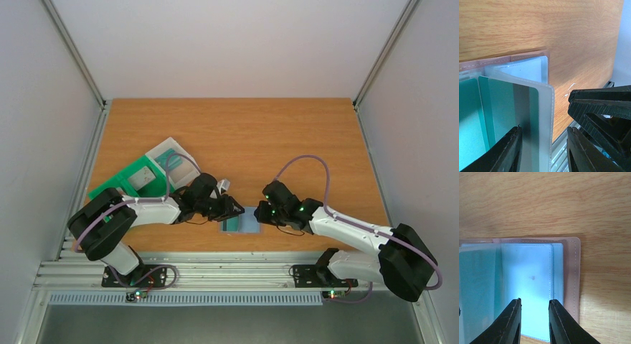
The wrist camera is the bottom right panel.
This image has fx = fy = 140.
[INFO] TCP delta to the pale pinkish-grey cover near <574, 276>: right 3.6 cm; up 0.1 cm; forward 3.6 cm
